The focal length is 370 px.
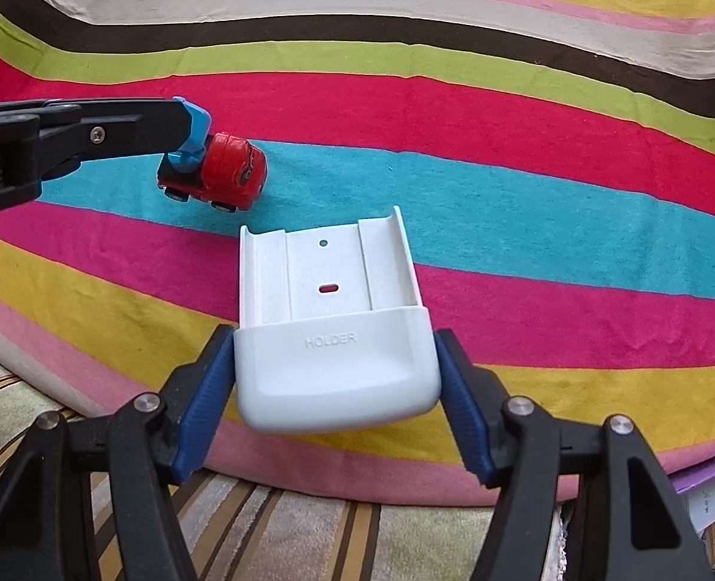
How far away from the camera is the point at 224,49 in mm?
243

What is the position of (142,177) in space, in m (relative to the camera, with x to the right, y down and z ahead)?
(-0.142, -0.070, 0.204)

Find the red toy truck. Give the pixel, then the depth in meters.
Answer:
(226,178), 0.154 meters

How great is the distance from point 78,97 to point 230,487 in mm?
353

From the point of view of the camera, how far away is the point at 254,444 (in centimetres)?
15.0

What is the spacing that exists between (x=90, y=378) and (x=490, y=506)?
214 millimetres

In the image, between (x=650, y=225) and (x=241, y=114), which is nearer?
(x=650, y=225)

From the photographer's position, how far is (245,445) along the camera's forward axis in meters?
0.15

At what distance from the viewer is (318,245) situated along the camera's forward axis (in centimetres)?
15.0

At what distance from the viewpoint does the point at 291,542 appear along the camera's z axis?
11.6cm

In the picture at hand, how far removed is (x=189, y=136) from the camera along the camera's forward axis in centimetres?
11.4

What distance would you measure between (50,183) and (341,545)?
1.048 ft

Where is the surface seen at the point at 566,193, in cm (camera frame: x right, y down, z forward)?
(12.0, -5.0, 18.0)

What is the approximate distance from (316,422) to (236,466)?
7.5cm

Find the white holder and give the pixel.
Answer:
(330, 317)

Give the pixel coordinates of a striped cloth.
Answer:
(449,115)

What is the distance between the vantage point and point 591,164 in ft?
0.61

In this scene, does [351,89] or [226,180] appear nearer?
[226,180]

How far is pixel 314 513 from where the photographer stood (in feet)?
0.44

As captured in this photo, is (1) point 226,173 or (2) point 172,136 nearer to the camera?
(2) point 172,136
